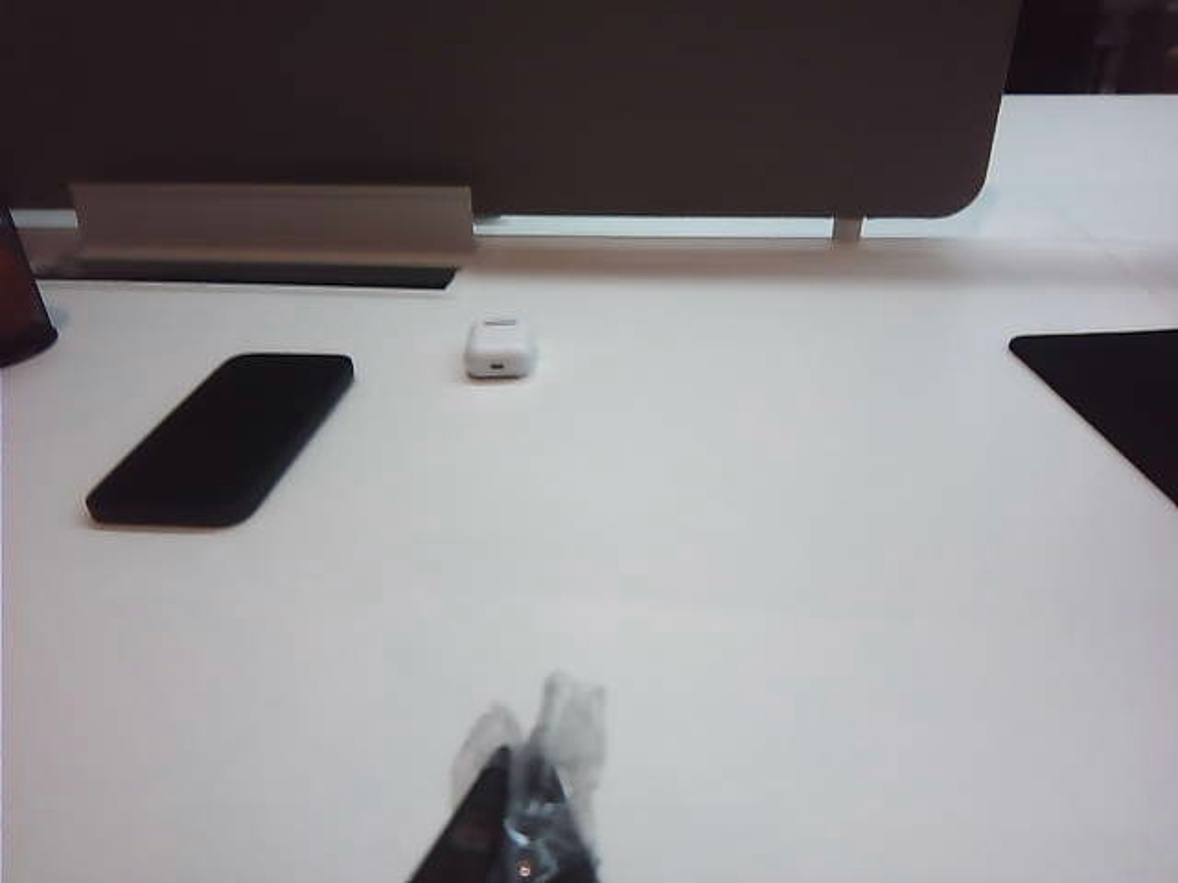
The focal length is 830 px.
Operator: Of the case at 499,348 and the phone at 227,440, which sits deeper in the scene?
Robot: The case, by depth.
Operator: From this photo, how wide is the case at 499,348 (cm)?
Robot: 4.3 cm wide.
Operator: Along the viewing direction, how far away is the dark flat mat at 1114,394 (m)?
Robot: The dark flat mat at 1114,394 sits about 0.473 m away.
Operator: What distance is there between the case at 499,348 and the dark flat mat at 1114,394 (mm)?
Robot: It comes to 354 mm.
